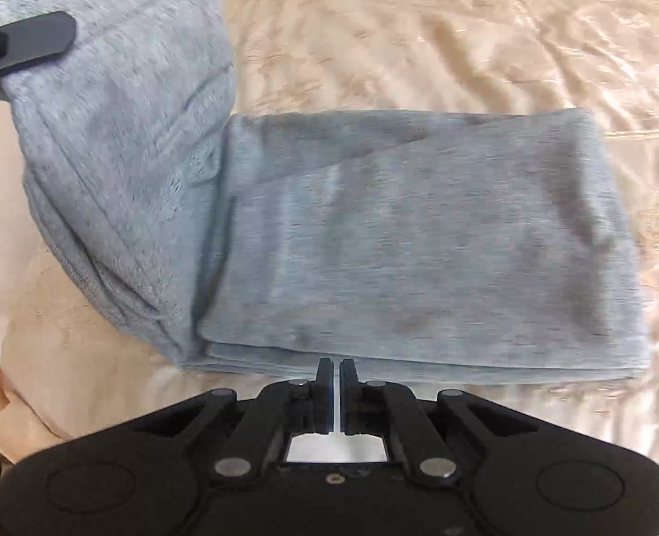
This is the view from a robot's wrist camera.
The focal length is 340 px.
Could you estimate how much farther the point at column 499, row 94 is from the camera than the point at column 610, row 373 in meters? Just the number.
0.10
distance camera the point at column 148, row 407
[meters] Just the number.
0.28
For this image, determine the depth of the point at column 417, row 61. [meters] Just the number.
0.31
